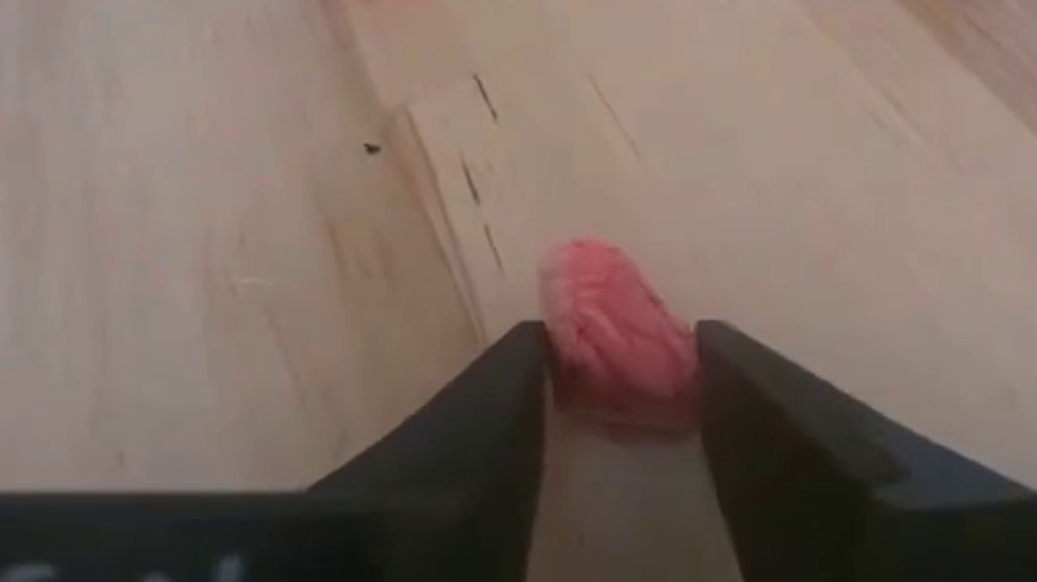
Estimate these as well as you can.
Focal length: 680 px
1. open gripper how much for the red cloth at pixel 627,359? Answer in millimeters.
22
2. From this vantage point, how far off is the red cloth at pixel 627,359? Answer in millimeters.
97
